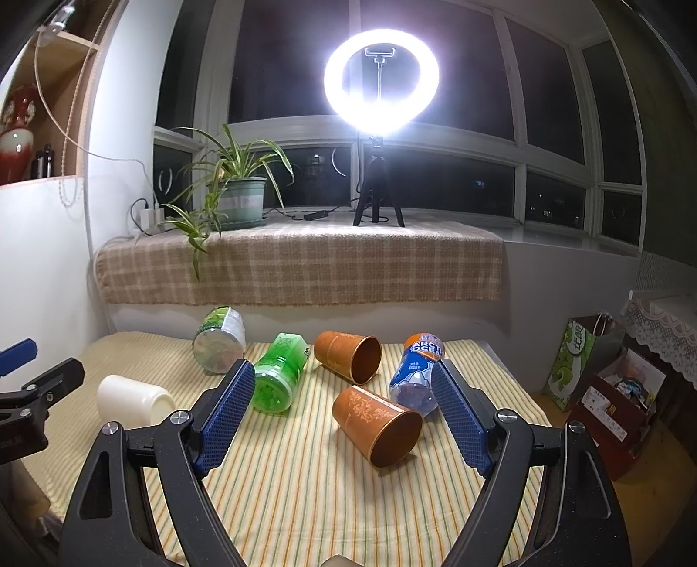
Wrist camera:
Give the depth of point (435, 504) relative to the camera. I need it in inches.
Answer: 7.1 in
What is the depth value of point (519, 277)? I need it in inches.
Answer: 19.3 in
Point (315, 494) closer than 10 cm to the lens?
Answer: No
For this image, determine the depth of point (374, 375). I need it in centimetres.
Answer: 39.0 cm
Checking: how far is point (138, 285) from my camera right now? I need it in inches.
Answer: 18.4 in
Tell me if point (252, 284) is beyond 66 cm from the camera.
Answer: No
